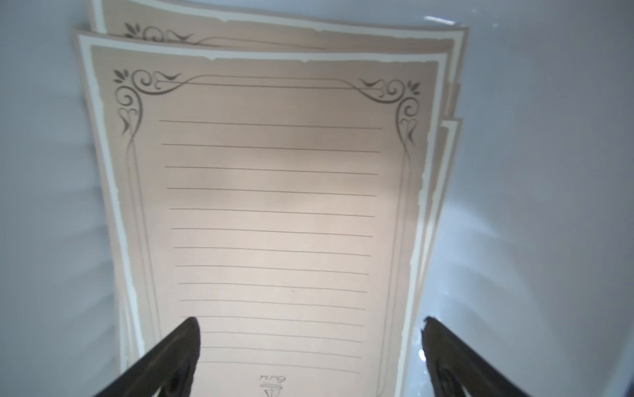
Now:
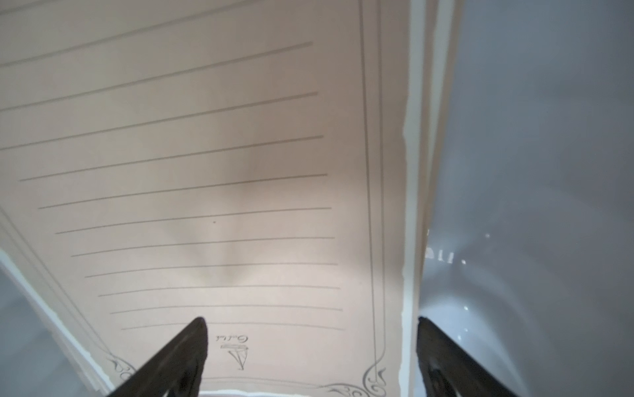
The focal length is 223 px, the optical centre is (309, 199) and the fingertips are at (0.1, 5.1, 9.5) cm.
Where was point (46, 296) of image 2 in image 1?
[144, 326]
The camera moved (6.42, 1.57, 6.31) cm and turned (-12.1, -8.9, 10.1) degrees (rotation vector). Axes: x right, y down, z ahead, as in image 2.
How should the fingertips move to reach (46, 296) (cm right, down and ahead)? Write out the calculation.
In image 1: (144, 326)
Lens distortion: small
Without the rotation = (144, 326) rotated by (12.1, 8.9, -10.1) degrees = (221, 281)
Disparity in x = 221 − 46 = 175 px
Pixels from centre = 221 − 309 = -88 px
Depth = (focal length × move right − pixels from centre × move ahead) / disparity = (223 × 6.42 − (-88) × 6.31) / 175 = (1431.66 − (-555.28)) / 175 = 1986.94 / 175 = 11.4 cm
Right of the camera ≈ -13.5 cm
Down from the camera ≈ 4.6 cm
Offset = (right, down, depth) − fingertips = (-13.5, 4.6, 11.4) − (0.1, 5.1, 9.5) = (-13.6, -0.5, 1.9) cm
Would the fingertips close on that exact spot? no
